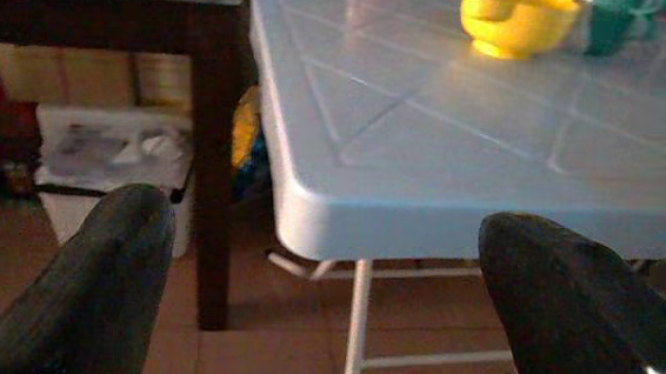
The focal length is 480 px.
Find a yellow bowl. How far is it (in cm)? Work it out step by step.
Pixel: (512, 20)
Edges: (461, 15), (570, 28)
Size in the image = sqrt((570 - 461)**2 + (28 - 15)**2) = 110 px
Physical size ~ 9.6 cm
Distance from the camera = focal length * physical size / size in the image = 480 * 9.6 / 110 = 41.9 cm
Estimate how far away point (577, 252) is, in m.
0.08
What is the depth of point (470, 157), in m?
0.29
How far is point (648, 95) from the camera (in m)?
0.42
